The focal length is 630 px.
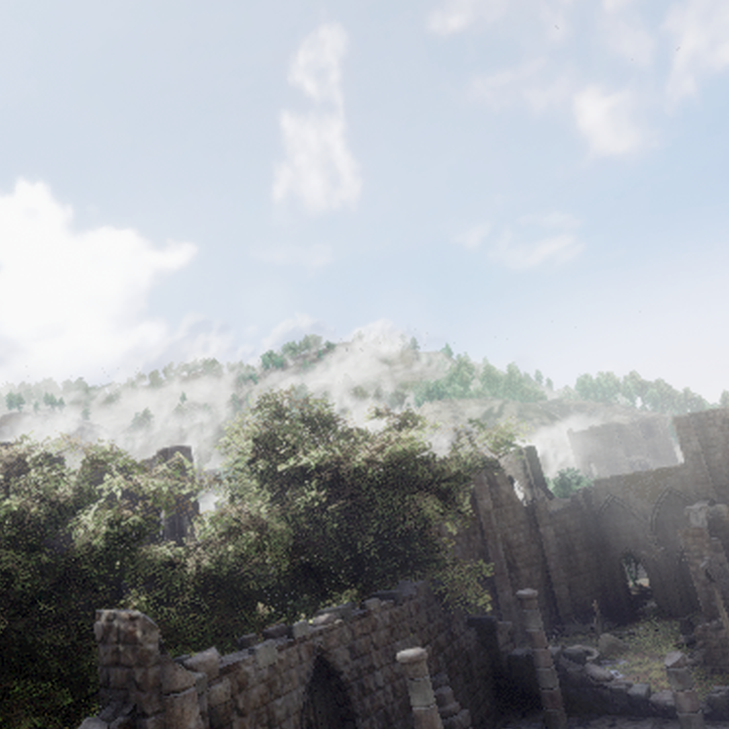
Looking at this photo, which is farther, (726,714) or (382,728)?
(726,714)

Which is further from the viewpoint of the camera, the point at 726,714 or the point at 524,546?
the point at 524,546

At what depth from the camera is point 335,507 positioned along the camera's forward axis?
20.2m

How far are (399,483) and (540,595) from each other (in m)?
31.6

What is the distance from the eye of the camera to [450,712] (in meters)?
17.4

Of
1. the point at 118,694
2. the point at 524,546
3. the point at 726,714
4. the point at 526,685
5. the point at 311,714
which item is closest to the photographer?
the point at 118,694

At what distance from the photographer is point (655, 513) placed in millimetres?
48478

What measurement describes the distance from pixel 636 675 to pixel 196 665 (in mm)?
25913

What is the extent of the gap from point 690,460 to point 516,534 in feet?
45.4

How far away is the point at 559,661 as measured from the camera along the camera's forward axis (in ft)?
70.2

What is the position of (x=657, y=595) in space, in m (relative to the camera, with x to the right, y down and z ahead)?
(20.72, 16.32, 47.98)

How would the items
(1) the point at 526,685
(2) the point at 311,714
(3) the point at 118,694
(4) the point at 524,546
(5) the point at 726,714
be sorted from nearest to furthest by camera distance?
1. (3) the point at 118,694
2. (2) the point at 311,714
3. (5) the point at 726,714
4. (1) the point at 526,685
5. (4) the point at 524,546

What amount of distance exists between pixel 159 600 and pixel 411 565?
11.3 metres

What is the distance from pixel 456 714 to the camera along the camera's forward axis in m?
17.5

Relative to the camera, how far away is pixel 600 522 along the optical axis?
50.1 m

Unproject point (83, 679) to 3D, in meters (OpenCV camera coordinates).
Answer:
(-7.14, 7.86, 16.00)

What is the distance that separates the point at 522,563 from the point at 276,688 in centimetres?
3593

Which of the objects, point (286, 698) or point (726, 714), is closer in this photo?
point (286, 698)

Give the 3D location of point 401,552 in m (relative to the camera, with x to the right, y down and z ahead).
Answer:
(1.16, 6.42, 22.40)

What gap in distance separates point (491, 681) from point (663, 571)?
31.7 metres

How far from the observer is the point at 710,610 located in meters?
33.3

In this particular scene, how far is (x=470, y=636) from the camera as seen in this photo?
828 inches

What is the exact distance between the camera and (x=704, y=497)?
155ft
